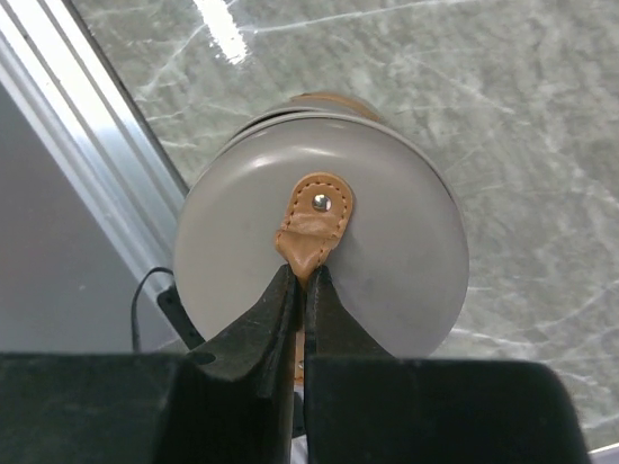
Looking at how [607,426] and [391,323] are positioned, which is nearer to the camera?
[391,323]

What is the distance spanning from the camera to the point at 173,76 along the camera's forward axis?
358 mm

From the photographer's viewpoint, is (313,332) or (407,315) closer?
(313,332)

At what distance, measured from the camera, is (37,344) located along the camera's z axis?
47.1 centimetres

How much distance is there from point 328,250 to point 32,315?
0.443m

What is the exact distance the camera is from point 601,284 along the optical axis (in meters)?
0.372

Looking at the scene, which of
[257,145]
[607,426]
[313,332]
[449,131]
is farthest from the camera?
[607,426]

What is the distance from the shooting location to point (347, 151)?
0.445ft

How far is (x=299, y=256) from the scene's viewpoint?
0.132 metres

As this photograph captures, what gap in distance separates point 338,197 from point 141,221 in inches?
12.46

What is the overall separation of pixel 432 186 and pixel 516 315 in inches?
12.02

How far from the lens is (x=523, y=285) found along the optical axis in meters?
0.382

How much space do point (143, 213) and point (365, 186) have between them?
12.44 inches

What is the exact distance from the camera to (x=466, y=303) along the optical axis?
15.53 inches

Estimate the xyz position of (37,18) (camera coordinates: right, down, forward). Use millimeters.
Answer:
(-221, -173, 356)

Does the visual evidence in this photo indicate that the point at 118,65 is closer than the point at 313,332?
No

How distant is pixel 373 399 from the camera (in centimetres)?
3.2

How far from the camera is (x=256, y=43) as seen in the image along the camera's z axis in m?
0.341

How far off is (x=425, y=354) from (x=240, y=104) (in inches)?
10.48

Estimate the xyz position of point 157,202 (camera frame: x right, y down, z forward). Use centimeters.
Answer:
(-13.6, -2.7, 39.9)

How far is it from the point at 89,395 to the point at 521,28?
364mm

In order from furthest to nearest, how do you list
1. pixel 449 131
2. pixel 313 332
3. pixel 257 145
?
1. pixel 449 131
2. pixel 257 145
3. pixel 313 332

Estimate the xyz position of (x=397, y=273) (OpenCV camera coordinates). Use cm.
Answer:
(2.9, 1.3, 14.6)
